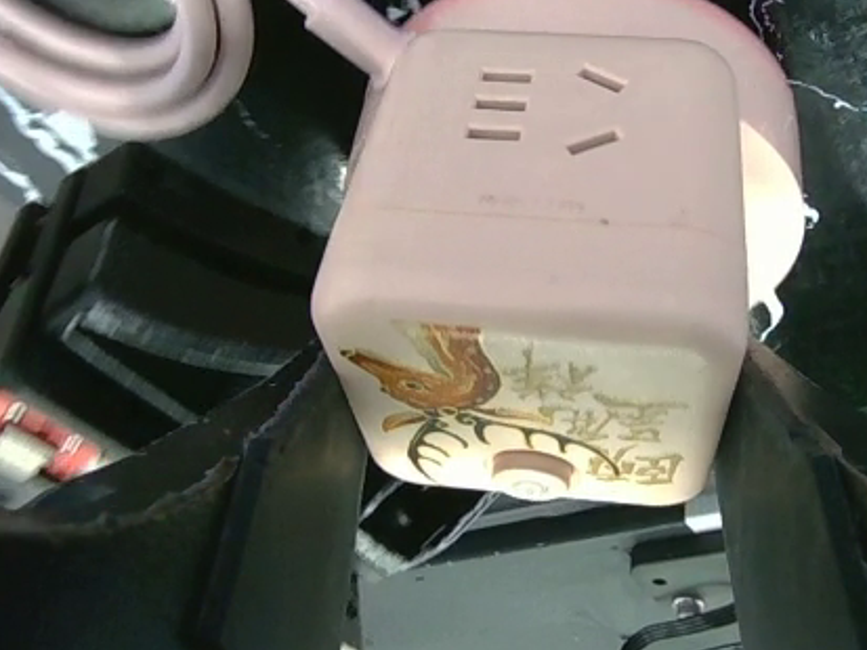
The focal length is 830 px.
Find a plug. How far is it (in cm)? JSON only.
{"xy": [530, 294], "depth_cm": 11.0}
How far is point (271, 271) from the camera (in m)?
0.166
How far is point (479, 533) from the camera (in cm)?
37.4
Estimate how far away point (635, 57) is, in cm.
13.5
